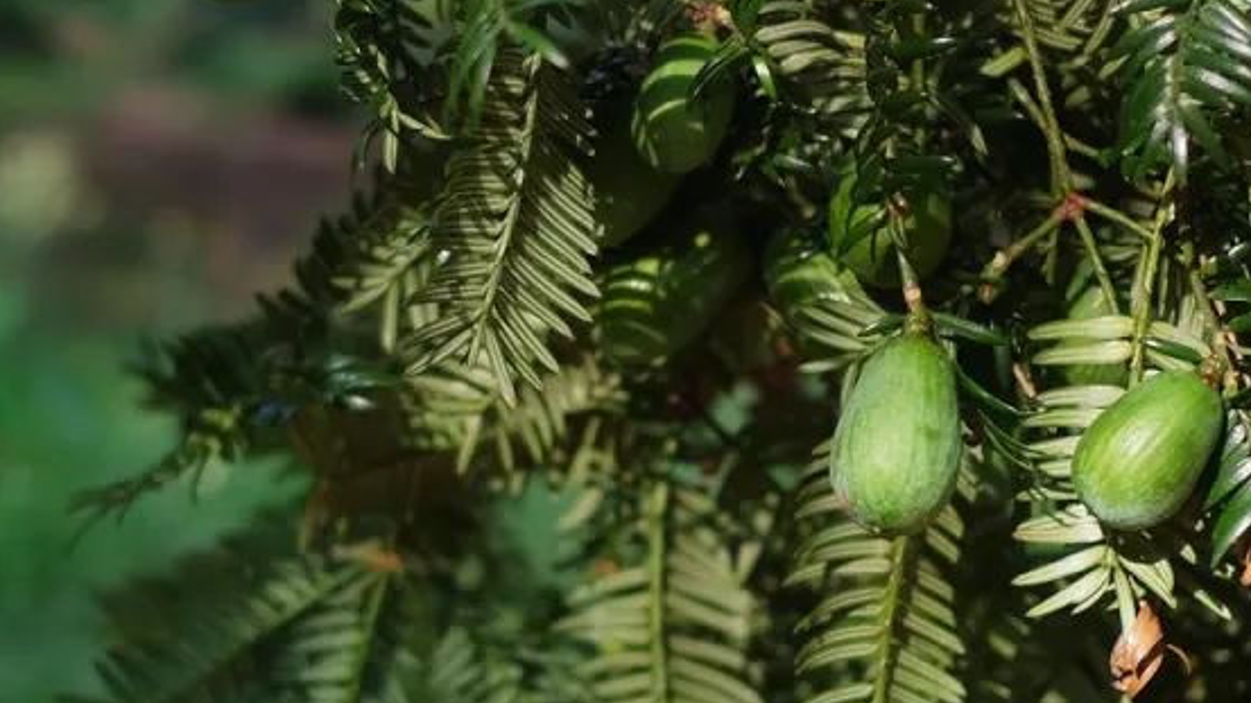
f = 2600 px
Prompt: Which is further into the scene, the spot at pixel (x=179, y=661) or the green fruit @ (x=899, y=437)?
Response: spot at pixel (x=179, y=661)

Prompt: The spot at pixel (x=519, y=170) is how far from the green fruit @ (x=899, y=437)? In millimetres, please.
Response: 65

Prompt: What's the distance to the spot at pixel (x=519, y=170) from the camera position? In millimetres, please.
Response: 361

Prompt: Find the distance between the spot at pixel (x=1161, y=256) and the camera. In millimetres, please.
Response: 365

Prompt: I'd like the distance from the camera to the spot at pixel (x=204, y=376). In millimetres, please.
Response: 449

